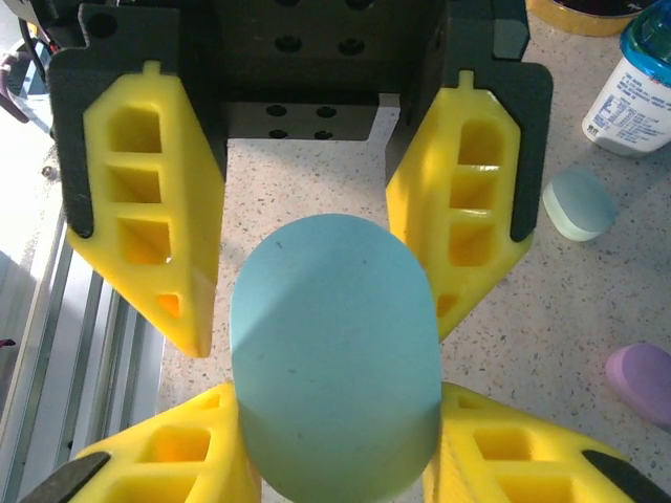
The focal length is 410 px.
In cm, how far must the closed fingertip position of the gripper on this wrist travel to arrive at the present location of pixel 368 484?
1.8

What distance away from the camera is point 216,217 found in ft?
0.361

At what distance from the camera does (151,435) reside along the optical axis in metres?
0.068

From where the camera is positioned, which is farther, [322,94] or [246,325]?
[322,94]

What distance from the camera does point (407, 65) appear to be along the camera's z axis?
11.5 cm

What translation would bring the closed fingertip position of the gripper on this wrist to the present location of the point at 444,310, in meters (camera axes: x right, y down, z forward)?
(0.025, -0.021, 0.007)

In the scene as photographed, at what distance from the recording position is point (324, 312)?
7.7 centimetres

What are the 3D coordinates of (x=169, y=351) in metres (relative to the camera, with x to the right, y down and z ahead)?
(-0.125, 0.071, 0.305)

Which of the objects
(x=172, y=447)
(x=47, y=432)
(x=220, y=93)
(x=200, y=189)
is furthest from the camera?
(x=47, y=432)

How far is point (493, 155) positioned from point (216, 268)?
0.074m

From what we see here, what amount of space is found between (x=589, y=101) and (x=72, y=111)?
439 mm

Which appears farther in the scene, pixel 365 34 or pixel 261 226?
pixel 261 226

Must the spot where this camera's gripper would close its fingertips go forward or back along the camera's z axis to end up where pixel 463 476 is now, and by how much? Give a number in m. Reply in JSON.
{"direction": "back", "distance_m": 0.035}

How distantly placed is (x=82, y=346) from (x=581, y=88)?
0.494 meters

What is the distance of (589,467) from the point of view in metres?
0.058

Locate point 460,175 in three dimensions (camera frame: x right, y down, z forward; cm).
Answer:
(2.9, -1.9, 9.5)

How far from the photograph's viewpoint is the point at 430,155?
0.316ft

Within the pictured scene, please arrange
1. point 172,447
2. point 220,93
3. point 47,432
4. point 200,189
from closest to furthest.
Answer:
1. point 172,447
2. point 200,189
3. point 220,93
4. point 47,432

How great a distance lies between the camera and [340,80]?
0.397 ft

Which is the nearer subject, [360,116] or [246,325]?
[246,325]

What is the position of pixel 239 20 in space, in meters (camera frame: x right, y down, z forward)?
(-0.024, -0.057, 0.098)

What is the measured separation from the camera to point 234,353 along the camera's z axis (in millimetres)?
79

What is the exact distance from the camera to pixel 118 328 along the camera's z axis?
1.024ft

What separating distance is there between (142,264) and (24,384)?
294 mm

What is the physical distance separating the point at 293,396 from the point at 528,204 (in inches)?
2.74

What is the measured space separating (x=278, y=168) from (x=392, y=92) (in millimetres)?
247

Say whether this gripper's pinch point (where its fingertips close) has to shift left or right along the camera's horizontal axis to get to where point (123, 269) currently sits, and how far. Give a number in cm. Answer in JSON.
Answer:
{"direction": "left", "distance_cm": 4.8}
